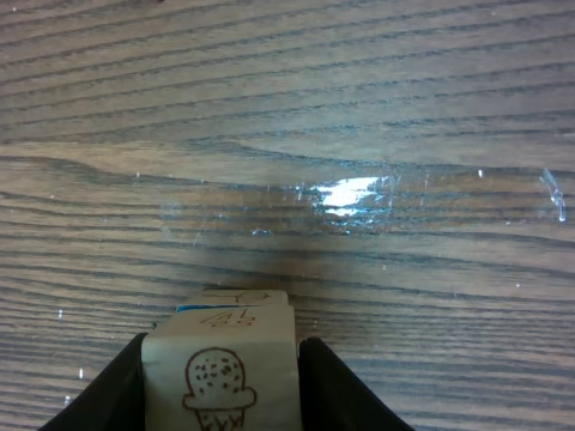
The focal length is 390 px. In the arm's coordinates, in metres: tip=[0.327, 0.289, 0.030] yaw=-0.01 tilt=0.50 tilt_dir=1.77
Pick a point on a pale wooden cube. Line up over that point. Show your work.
Pale wooden cube: at (221, 370)
Spot straight below the gripper: (238, 356)
Error right in the picture ≈ -0.001 m
Error up in the picture ≈ 0.003 m
Picture right, in the arm's axes = (cos(yaw), sin(yaw)) = (cos(-0.01), sin(-0.01)) = (1.000, -0.010)
Picture up, in the arm's axes = (-sin(yaw), cos(yaw)) = (0.010, 1.000)
Move = error right × picture right + error up × picture up = -0.001 × (1.000, -0.010) + 0.003 × (0.010, 1.000) = (-0.001, 0.003) m
New position = tip + move = (0.327, 0.289) + (-0.001, 0.003) = (0.326, 0.292) m
Distance to move = √((-0.001)² + 0.003²) = 0.003 m
Lined up before the move (within 0.02 m)? 0.003 < 0.02, so yes
